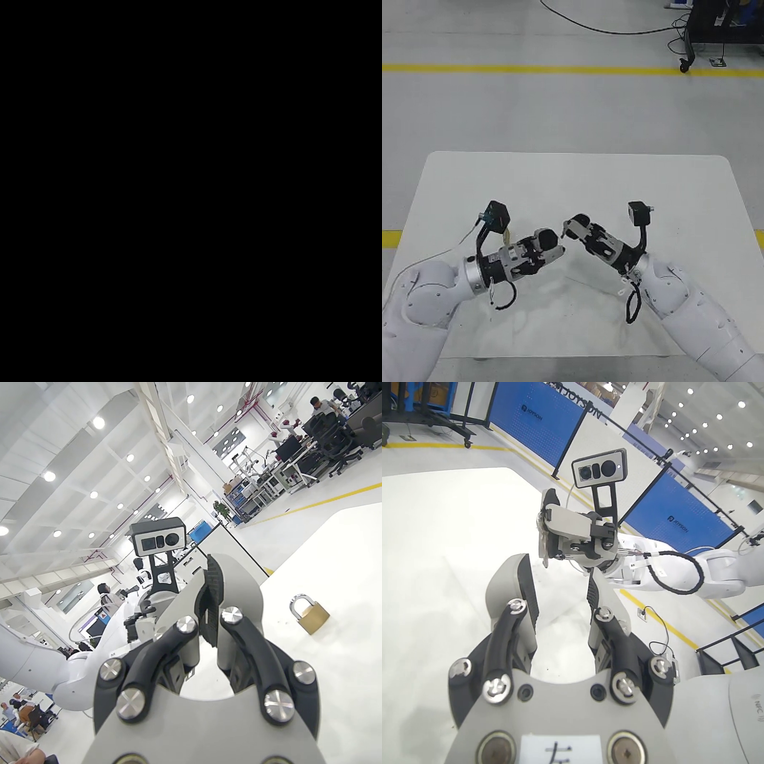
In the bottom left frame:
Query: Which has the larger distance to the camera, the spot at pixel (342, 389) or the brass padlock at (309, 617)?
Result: spot at pixel (342, 389)
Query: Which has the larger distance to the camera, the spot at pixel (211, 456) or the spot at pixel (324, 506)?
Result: spot at pixel (211, 456)
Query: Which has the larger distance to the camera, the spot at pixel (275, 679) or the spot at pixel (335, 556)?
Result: spot at pixel (335, 556)
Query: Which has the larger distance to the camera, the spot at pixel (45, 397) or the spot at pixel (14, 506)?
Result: spot at pixel (14, 506)
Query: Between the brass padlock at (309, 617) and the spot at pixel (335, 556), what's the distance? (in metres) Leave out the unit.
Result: 0.19
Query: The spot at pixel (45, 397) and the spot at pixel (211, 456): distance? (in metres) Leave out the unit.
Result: 3.54
